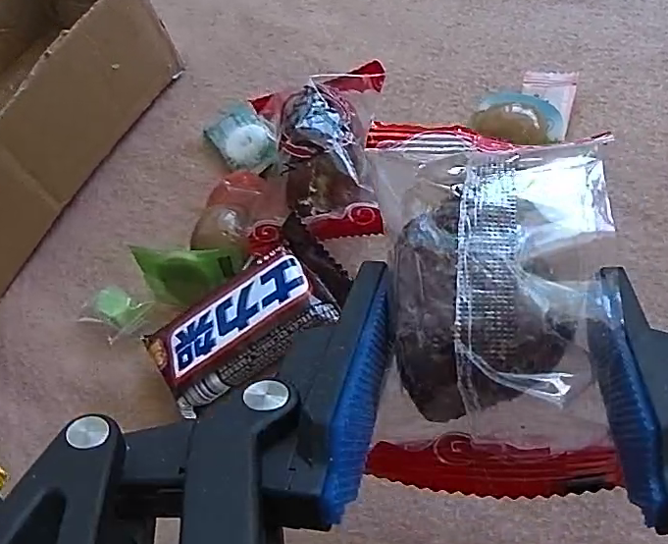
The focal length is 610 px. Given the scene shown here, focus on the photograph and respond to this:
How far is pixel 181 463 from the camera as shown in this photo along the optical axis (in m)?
0.081

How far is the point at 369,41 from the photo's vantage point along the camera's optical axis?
0.857ft

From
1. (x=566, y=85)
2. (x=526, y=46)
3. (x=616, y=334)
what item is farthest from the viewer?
(x=526, y=46)

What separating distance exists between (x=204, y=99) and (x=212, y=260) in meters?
0.103

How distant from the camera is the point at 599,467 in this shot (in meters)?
0.096

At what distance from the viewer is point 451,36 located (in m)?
0.246

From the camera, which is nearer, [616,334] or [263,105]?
[616,334]

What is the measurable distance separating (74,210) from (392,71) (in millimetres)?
164

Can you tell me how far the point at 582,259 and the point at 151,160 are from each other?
0.217 meters

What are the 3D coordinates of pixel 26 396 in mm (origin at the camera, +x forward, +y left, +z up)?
(227, 129, -57)

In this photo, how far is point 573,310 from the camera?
0.095 metres

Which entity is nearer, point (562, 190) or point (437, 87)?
point (562, 190)

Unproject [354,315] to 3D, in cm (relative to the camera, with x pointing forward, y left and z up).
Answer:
(10.4, -0.3, -0.7)

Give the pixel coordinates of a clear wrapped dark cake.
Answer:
[483, 295]

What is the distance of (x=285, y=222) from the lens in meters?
0.207

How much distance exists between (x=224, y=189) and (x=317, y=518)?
171mm

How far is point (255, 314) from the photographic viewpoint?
0.192 m

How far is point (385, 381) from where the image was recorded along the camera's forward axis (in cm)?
10.7
